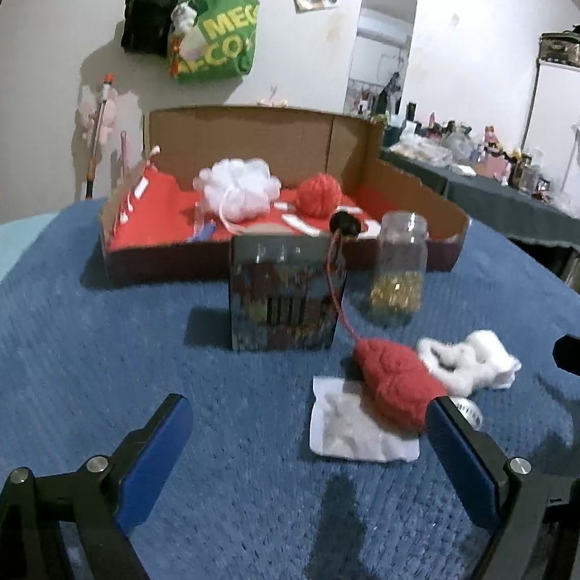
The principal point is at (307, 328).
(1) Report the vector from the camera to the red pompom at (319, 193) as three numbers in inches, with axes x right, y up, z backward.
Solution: (0.6, 5.8, -14.6)
